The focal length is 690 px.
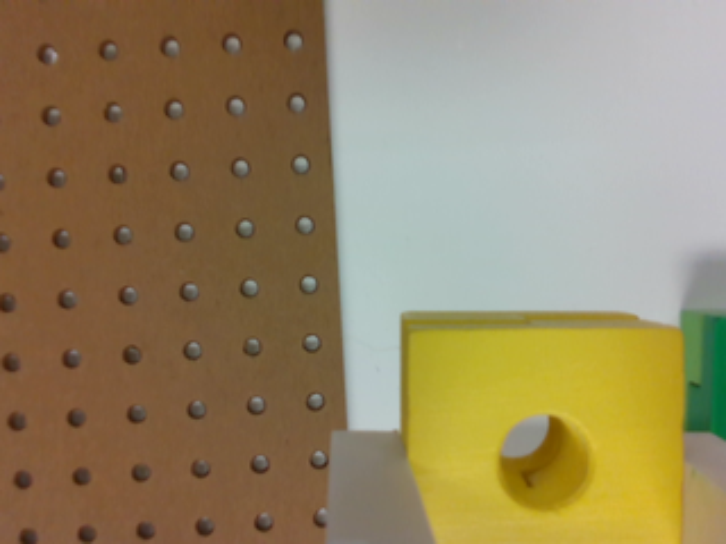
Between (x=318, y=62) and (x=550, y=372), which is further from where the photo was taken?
(x=318, y=62)

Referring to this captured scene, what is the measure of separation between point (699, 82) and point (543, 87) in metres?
0.07

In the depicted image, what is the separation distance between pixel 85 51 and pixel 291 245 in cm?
11.6

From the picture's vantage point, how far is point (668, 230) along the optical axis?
29.6 centimetres

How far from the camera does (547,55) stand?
291 mm

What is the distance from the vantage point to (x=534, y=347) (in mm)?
122

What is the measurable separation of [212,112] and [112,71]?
0.04m

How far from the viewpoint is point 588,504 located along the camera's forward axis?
0.12m

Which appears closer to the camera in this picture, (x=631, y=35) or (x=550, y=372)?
(x=550, y=372)

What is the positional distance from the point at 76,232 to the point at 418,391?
21.8cm

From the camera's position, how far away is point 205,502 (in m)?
0.30

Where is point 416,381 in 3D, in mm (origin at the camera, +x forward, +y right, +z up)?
(121, 9, -19)

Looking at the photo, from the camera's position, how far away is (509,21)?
0.29 meters

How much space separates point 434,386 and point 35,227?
23.1cm

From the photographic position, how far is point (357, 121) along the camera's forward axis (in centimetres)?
29.3

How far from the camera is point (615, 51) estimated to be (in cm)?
29.1

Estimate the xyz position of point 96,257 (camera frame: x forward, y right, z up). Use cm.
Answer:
(29.3, -11.2, 0.6)

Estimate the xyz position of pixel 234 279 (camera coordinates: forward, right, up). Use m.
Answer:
(0.293, -0.055, -0.004)

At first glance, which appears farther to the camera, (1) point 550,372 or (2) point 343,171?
(2) point 343,171

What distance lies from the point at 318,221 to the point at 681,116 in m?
0.16

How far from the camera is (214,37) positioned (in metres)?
0.29
